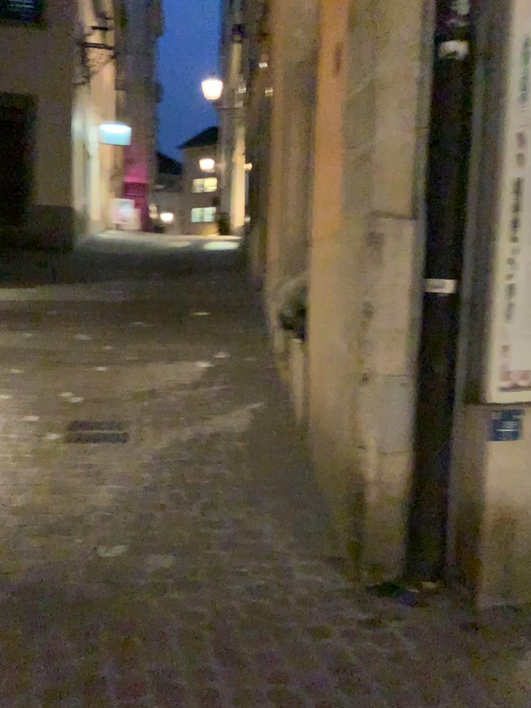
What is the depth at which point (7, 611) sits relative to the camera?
7.87ft

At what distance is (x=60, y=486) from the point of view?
3489 mm

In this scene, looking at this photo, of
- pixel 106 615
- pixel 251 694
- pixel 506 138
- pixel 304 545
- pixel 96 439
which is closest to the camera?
pixel 251 694

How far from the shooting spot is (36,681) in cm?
204

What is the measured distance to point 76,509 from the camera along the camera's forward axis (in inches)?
127

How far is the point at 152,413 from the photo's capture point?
185 inches

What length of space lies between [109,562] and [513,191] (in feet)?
6.84

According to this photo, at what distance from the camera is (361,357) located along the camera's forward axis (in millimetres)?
2659

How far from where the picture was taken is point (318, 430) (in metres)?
3.44

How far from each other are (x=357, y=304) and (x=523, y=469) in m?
0.90

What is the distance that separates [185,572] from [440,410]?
1.16 metres

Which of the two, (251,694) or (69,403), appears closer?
(251,694)

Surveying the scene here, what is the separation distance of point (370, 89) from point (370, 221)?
493 mm

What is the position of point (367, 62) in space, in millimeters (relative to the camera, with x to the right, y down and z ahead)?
(382, -1085, 2641)

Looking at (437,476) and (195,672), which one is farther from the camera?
(437,476)

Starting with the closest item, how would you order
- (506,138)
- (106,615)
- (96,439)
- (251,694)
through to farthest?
1. (251,694)
2. (106,615)
3. (506,138)
4. (96,439)

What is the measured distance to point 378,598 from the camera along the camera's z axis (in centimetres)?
259

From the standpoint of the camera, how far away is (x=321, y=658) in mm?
2175

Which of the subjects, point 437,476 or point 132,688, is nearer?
point 132,688

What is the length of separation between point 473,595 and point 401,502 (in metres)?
0.43

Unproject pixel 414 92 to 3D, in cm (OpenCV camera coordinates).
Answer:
(56, -98, 264)

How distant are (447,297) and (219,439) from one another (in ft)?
6.54

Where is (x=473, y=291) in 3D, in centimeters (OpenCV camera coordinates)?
(77, -23, 259)
